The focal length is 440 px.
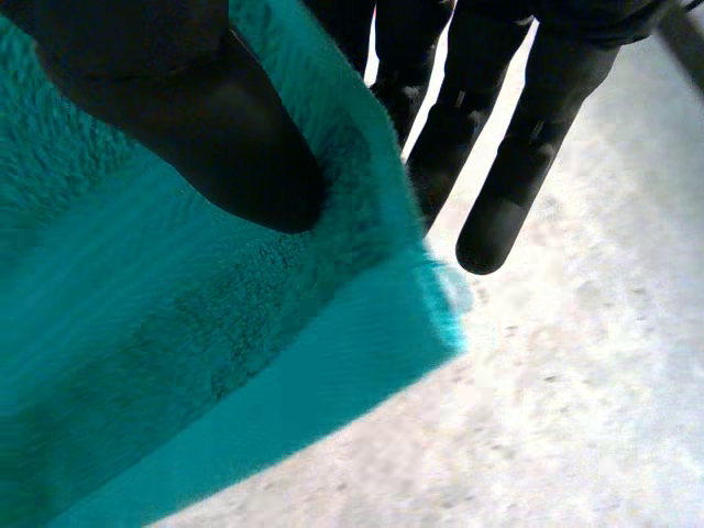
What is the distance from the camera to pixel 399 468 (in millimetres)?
546

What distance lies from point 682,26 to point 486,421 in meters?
1.187

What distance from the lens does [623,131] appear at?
95.1 centimetres

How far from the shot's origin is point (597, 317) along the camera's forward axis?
0.757 meters

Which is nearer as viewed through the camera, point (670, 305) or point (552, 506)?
point (552, 506)

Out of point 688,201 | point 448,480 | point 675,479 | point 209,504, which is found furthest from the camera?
point 688,201

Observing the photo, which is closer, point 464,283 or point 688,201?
point 464,283

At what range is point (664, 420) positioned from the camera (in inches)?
29.54

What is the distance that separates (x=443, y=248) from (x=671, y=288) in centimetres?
54.4

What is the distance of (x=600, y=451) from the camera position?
0.677 meters

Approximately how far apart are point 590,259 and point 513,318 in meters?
0.234

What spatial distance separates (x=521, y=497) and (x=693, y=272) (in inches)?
25.60

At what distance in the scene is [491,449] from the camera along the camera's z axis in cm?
60.3

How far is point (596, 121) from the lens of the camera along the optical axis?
0.921m

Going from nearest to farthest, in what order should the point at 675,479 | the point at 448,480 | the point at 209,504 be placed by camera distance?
1. the point at 209,504
2. the point at 448,480
3. the point at 675,479

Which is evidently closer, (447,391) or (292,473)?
(292,473)

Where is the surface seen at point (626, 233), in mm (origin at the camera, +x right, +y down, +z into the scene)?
(553, -53, 854)

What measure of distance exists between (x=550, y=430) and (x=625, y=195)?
0.531m

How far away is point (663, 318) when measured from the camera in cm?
82.6

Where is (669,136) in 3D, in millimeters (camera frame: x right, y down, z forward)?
(764, -294, 1020)

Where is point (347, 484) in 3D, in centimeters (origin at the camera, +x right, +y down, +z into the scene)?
(-0.1, 26.8, 51.6)

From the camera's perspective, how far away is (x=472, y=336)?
64.3 centimetres

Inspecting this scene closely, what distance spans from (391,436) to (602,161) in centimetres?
72.0
